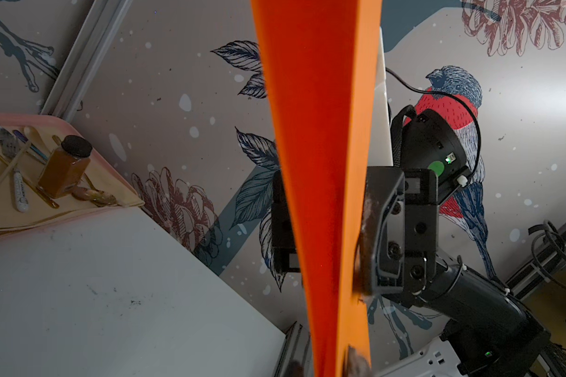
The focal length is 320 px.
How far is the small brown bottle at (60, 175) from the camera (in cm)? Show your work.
Real span ≈ 11.7 cm
Endpoints: (49, 196), (82, 137)
Apparent span = √((82 - 49)² + (196 - 137)²) = 68 px
Distance = focal length × real span / apparent span = 320 × 11.7 / 68 = 55.1 cm
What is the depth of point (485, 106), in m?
0.631
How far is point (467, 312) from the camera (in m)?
0.340
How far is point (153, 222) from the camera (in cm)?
71.0
